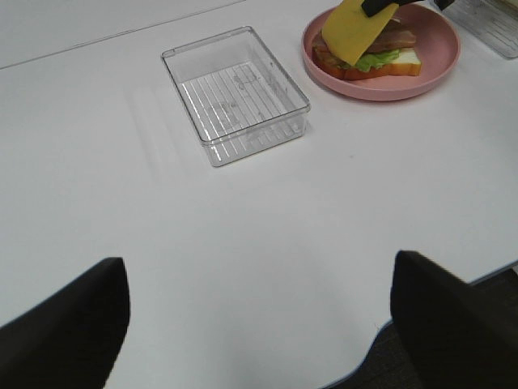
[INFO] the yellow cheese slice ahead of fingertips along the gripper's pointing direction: 16.8 inches.
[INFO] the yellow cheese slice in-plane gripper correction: 4.8 inches right / 2.5 inches up.
